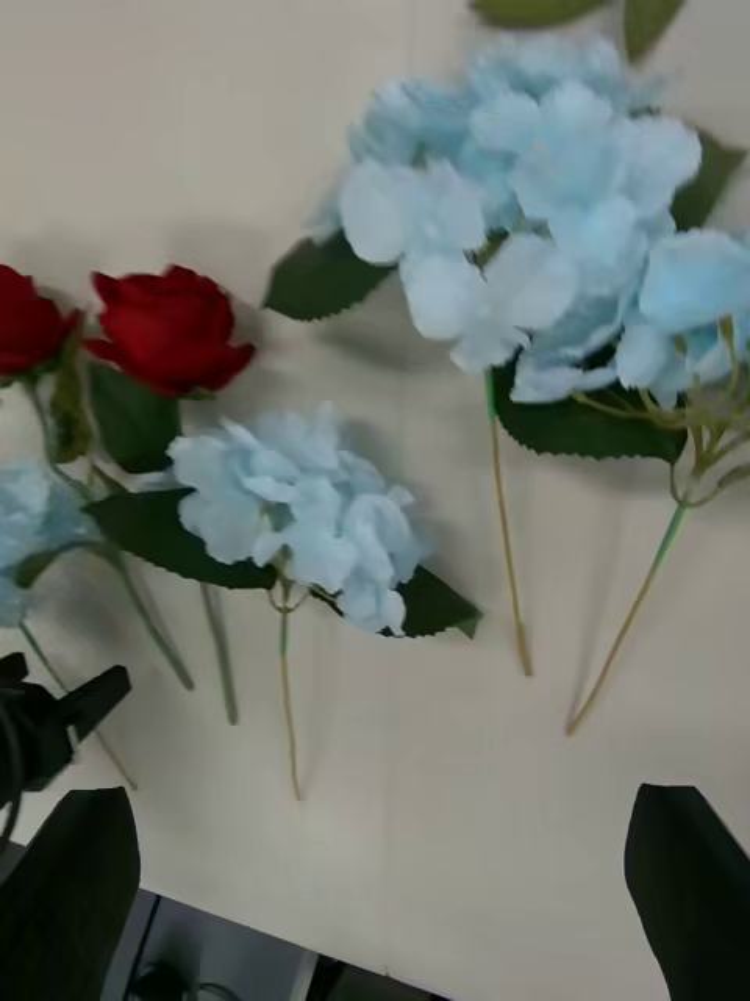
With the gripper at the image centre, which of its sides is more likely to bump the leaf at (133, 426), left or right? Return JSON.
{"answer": "left"}
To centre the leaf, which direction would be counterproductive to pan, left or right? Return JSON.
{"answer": "right"}
